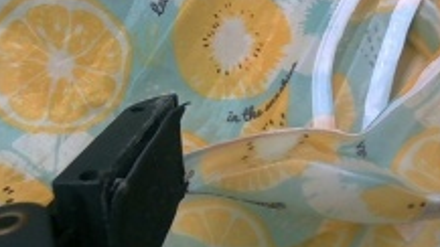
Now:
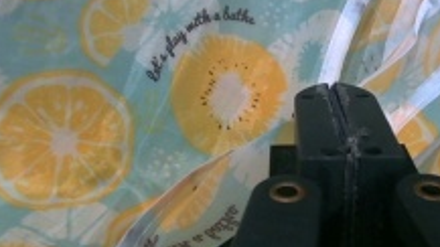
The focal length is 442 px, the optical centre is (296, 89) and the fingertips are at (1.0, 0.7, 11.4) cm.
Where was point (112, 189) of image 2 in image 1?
[101, 119]
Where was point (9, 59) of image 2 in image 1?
out of view
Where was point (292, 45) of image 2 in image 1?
[301, 0]
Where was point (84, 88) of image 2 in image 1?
[85, 12]
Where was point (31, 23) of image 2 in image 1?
out of view
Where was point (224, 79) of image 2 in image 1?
[228, 24]
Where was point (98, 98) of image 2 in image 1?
[98, 24]
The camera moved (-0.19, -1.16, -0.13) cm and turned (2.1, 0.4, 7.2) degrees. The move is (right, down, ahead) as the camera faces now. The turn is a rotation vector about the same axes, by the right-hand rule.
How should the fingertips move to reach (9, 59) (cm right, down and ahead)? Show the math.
In image 1: out of view, so can't triangulate
Depth ≈ 15.8 cm
Right of the camera = (x - centre x) × depth / focal length = (9 - 296) × 15.8 / 442 = -10.3 cm
Down from the camera = (y - centre y) × depth / focal length = (59 - 89) × 15.8 / 442 = -1.1 cm
Offset = (right, down, depth) - fingertips = (-10.3, -1.1, 15.8) - (1.0, 0.7, 11.4) = (-11.3, -1.8, 4.4) cm
Would the fingertips close on that exact spot? no
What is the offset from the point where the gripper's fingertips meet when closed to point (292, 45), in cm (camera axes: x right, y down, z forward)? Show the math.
In image 1: (301, 0)
Lens distortion: small
With the camera's turn undone = (301, 0) rotated by (-2.1, -0.4, -7.2) degrees = (288, 17)
Disparity in y = 17 - 45 = -28 px
Pixels from centre = 17 - 89 = -72 px
Depth = (focal length × move down - pixels from centre × move ahead) / disparity = (442 × (-1.16) - (-72) × (-0.13)) / (-28) = (-512.72 - 9.36) / (-28) = -522.08 / (-28) = 18.6 cm
Right of the camera = (x - centre x) × depth / focal length = (292 - 296) × 18.6 / 442 = -0.2 cm
Down from the camera = (y - centre y) × depth / focal length = (45 - 89) × 18.6 / 442 = -1.9 cm
Offset = (right, down, depth) - fingertips = (-0.2, -1.9, 18.6) - (1.0, 0.7, 11.4) = (-1.2, -2.6, 7.2) cm
Would the fingertips close on that exact spot? no
